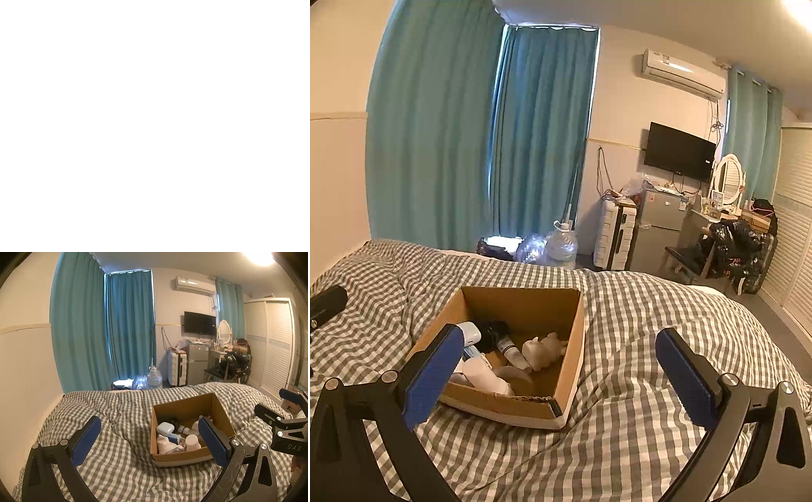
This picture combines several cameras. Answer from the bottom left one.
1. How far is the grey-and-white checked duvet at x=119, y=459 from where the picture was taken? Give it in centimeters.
27.7 centimeters.
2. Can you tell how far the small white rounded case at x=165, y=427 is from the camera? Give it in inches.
13.9 inches.
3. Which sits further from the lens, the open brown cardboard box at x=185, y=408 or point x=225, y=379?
Point x=225, y=379.
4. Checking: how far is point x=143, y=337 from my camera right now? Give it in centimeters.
217.8 centimeters.
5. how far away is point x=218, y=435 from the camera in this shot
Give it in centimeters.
7.6 centimeters.
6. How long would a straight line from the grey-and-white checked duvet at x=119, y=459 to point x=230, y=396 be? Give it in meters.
0.503 meters.
